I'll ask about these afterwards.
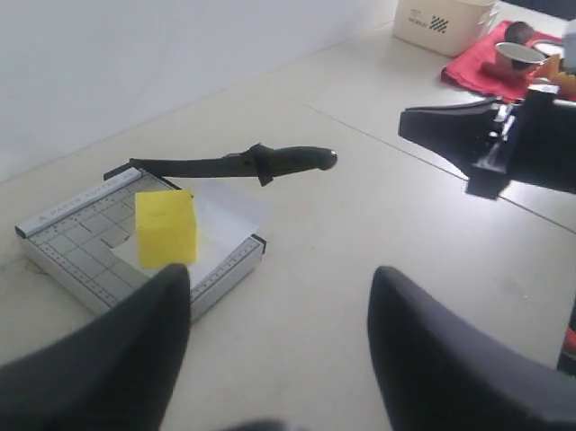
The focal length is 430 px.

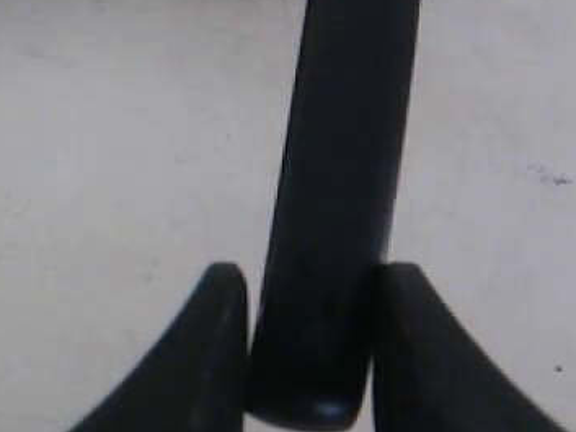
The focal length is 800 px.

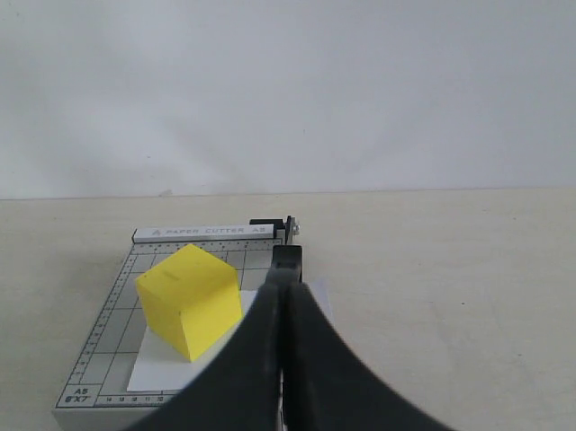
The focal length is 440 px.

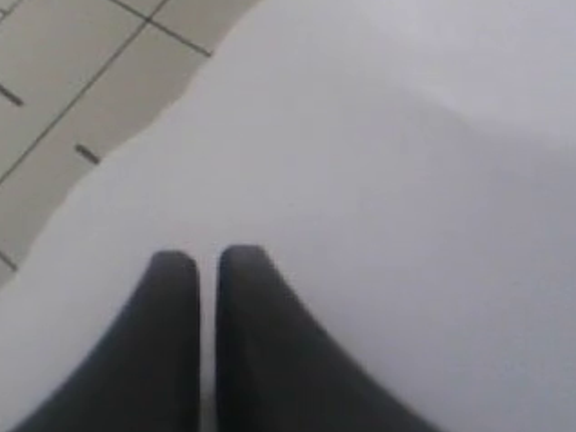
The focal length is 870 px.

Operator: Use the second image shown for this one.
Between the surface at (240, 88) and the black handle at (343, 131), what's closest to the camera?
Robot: The black handle at (343, 131).
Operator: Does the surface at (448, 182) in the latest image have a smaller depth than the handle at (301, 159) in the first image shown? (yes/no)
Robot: Yes.
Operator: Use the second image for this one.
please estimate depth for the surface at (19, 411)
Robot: About 0.183 meters.
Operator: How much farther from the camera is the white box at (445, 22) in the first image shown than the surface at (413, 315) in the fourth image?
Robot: 1.075 meters.
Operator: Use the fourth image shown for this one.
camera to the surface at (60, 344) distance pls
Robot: About 0.139 meters.
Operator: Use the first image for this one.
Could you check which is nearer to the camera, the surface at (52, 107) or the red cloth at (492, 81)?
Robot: The surface at (52, 107).
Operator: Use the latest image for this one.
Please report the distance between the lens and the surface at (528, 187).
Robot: About 0.131 meters.
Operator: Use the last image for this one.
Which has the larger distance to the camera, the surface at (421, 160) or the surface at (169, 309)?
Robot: The surface at (421, 160).
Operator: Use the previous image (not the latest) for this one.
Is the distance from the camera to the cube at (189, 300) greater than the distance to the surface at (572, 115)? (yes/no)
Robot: No.
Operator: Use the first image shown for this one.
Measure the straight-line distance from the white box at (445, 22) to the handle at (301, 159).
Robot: About 0.982 meters.
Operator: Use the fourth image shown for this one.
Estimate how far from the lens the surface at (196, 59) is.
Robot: About 0.156 meters.
